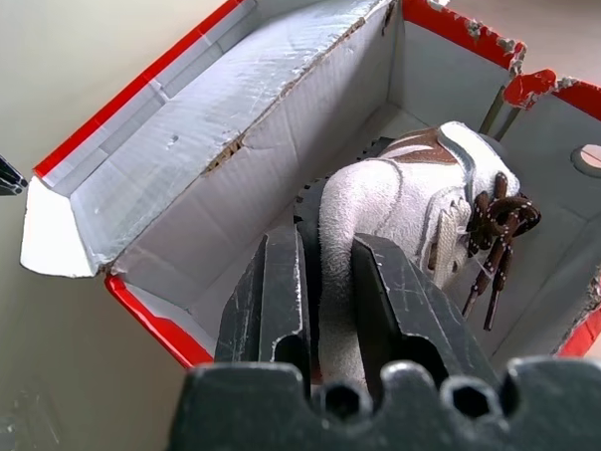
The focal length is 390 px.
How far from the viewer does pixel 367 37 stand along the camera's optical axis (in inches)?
7.87

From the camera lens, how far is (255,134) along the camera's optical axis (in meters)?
0.18

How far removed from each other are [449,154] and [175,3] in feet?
0.93

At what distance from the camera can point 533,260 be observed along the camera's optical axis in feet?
0.65

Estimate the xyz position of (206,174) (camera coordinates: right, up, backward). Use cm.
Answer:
(-4.0, 2.2, -16.8)

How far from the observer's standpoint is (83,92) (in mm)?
304

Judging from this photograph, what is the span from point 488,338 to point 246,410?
0.17 m

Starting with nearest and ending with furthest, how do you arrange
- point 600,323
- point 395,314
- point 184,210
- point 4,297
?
point 395,314 → point 600,323 → point 184,210 → point 4,297

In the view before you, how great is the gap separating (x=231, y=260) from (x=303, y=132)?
8.1 centimetres

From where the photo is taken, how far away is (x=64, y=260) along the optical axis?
15.5 centimetres

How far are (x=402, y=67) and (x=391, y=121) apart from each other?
34 mm

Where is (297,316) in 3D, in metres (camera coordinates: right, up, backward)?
(-0.001, -0.015, -0.065)

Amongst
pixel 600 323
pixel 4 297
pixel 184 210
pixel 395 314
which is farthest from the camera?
pixel 4 297

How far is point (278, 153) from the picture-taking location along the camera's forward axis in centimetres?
19.7

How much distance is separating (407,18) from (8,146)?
29.3cm

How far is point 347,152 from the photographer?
24.4 centimetres

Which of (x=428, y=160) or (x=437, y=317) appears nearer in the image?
(x=437, y=317)

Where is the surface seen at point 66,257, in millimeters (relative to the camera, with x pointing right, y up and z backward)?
(-96, -13, -159)

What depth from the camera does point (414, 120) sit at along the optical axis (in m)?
0.25

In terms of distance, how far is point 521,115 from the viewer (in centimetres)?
19.1

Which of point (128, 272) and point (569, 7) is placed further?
point (569, 7)

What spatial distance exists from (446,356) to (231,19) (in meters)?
0.28

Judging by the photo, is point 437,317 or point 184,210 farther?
point 184,210
